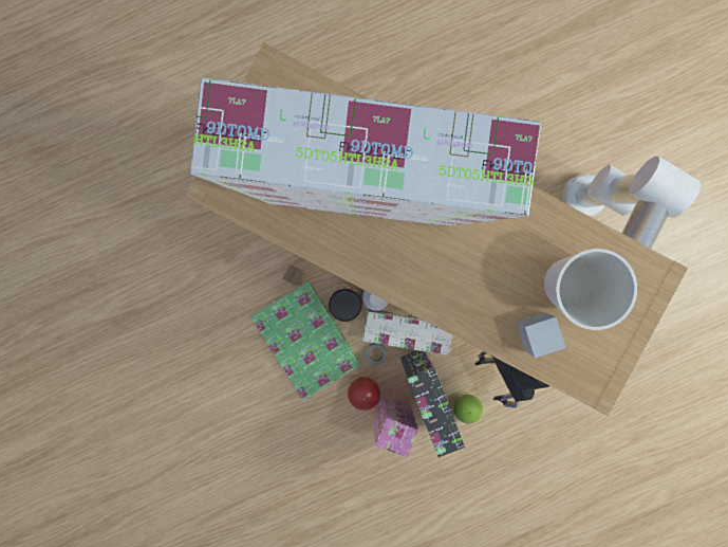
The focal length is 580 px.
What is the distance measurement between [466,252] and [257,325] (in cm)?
83.5

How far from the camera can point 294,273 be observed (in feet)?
4.446

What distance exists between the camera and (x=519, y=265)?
0.649 meters

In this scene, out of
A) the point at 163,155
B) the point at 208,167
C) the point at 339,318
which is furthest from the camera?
the point at 163,155

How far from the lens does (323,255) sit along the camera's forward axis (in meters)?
0.647

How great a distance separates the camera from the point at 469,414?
1351mm

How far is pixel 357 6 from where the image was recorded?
1353mm

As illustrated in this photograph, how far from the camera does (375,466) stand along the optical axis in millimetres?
1421

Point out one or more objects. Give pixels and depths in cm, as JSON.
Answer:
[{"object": "book", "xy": [305, 340], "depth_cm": 138.6}, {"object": "box", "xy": [394, 425], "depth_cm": 122.0}, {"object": "cube", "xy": [541, 334], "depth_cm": 61.9}]

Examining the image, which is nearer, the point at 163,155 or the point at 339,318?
the point at 339,318

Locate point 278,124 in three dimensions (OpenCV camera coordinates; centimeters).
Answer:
(-4.9, -8.5, 33.3)

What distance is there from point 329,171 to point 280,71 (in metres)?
0.347

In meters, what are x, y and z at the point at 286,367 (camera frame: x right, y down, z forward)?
(-0.183, 0.224, 1.390)

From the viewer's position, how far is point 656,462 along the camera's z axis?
1426 millimetres

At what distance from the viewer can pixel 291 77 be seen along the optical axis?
63.5 cm

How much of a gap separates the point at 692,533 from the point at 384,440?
85.1 centimetres

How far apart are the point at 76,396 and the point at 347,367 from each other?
652mm
